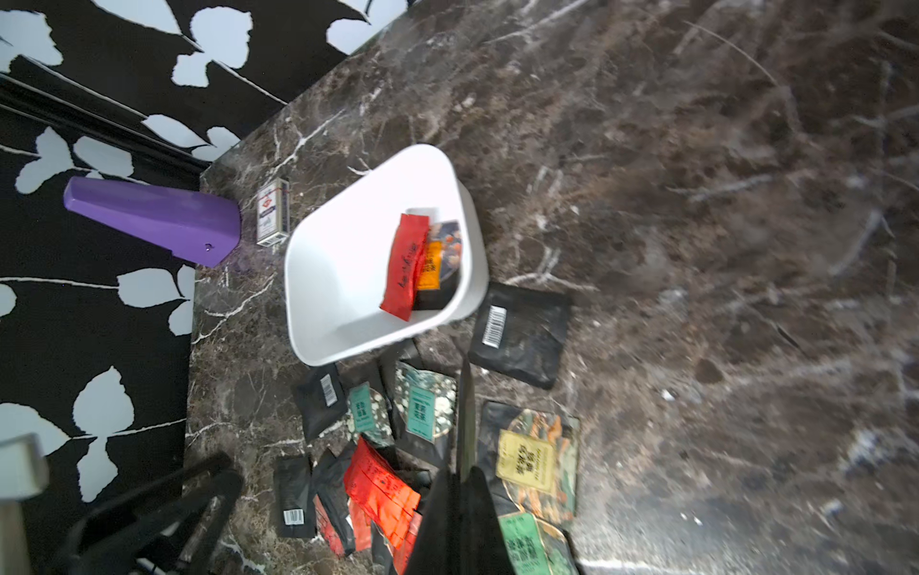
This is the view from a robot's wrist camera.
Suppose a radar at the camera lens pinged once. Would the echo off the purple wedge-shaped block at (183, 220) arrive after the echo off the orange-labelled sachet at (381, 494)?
yes
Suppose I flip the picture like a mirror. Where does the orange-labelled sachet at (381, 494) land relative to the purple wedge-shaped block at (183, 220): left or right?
left
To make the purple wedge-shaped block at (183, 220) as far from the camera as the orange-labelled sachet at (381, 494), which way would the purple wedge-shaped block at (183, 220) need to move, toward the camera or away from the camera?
toward the camera
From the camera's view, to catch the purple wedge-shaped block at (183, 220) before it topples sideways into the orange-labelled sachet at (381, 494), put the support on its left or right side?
right
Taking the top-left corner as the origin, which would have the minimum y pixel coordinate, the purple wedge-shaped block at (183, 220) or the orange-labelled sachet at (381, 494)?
the purple wedge-shaped block
